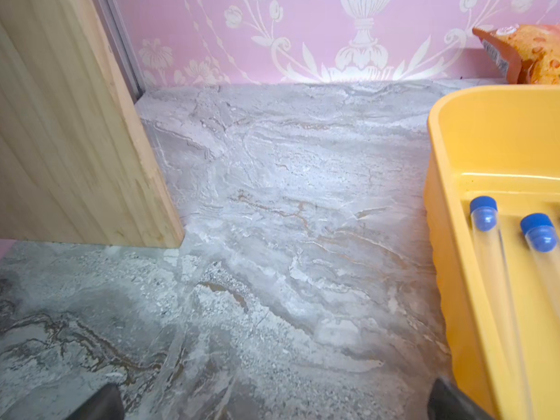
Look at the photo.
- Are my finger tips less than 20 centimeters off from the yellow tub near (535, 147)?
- no
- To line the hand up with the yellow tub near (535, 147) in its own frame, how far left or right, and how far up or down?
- 19.2 centimeters right; 2.8 centimeters up
